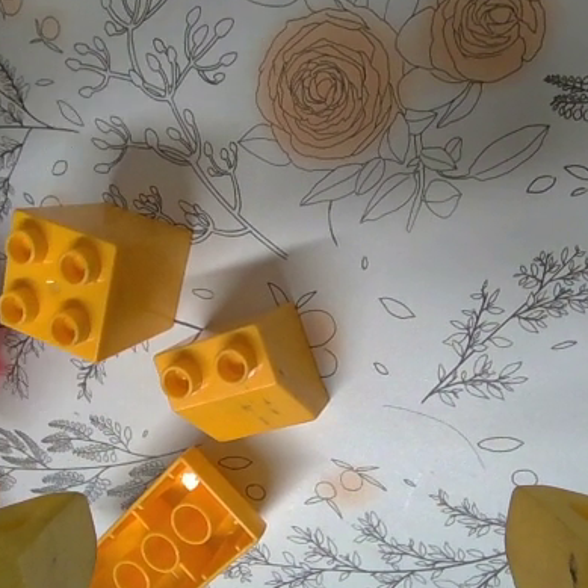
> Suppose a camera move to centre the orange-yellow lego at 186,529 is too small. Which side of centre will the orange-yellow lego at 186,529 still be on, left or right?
Left
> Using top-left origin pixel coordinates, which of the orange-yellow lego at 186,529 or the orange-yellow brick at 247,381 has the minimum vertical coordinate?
The orange-yellow brick
